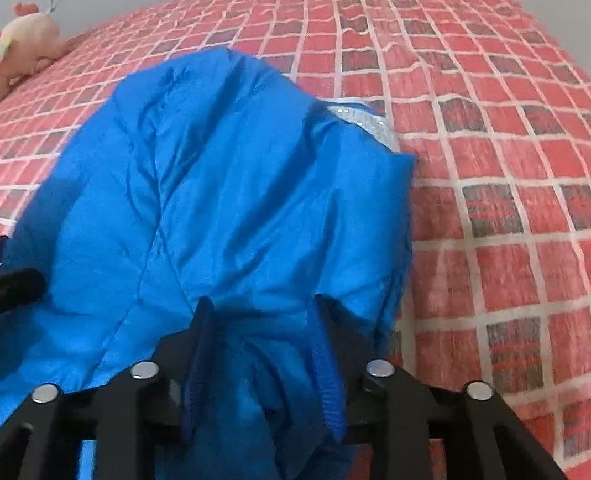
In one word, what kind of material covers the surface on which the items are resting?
Cloth

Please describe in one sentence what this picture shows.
A black two-fingered gripper is positioned over a crumpled piece of bright blue fabric lying on a red and white checked cloth, with part of a pink plush toy visible in the background.

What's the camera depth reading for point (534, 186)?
21.6 cm

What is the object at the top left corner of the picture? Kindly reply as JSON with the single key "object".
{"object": "pink plush toy"}

